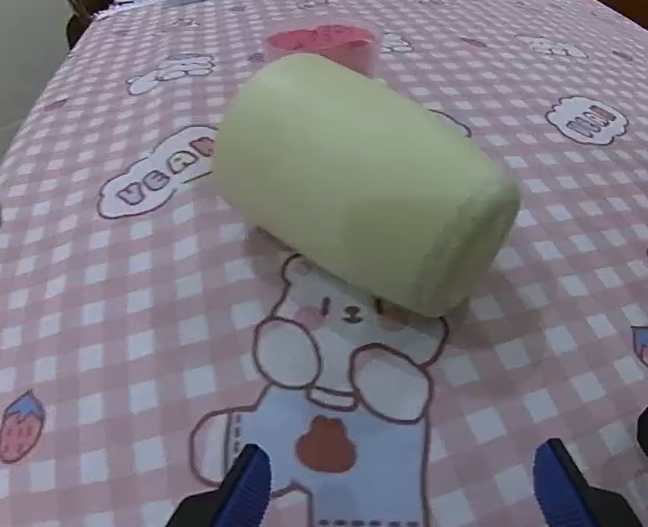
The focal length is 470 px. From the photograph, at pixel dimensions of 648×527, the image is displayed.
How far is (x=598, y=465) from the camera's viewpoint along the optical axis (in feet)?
0.439

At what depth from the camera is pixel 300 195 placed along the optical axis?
0.158 metres

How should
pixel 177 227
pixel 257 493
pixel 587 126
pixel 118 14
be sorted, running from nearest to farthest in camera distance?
pixel 257 493 → pixel 177 227 → pixel 587 126 → pixel 118 14

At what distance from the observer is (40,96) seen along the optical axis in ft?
1.229

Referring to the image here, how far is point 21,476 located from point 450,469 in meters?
0.163

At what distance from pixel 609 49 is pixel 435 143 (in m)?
0.476

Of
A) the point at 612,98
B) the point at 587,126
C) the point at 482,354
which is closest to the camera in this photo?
the point at 482,354

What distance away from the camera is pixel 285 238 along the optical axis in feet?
0.578

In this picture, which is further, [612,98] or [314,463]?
[612,98]

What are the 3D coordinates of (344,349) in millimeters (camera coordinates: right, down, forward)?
(7, 32, 174)

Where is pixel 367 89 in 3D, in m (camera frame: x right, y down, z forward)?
(0.014, -0.065, 0.166)

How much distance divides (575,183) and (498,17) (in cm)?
34.5

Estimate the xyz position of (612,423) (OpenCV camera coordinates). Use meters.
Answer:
(0.108, 0.059, 0.145)

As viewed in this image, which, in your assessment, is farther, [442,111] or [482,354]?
[442,111]

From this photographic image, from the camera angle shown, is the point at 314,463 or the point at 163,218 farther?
the point at 163,218

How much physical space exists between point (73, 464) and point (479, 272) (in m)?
0.169

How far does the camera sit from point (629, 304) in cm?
18.4

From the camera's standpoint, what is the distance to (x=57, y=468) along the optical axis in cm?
14.2

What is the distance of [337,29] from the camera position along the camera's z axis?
248mm

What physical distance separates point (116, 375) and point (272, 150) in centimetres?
10.4

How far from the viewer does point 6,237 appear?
0.233 metres

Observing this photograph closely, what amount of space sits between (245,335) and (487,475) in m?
0.104

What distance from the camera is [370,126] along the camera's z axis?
0.152m
